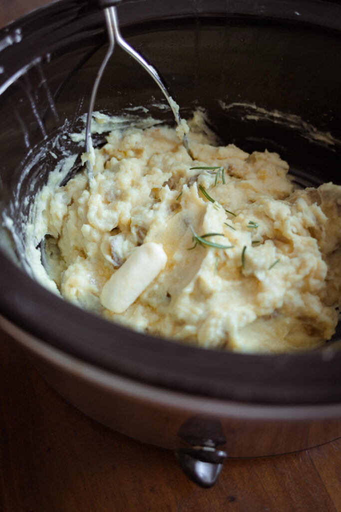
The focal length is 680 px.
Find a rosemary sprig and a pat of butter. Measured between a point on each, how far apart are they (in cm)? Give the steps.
Rosemary sprig: at (207, 242), depth ~ 40.5 cm
Pat of butter: at (133, 277), depth ~ 40.2 cm
Gap in the image plane ~ 4.8 cm
Depth gap = 40.5 - 40.2 = 0.3 cm
Total distance = sqrt(gap in the image plane**2 + depth gap**2) = sqrt(4.8**2 + 0.3**2) = 4.8 cm
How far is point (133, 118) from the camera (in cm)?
50.1
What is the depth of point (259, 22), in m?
0.454
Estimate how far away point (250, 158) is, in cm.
49.5
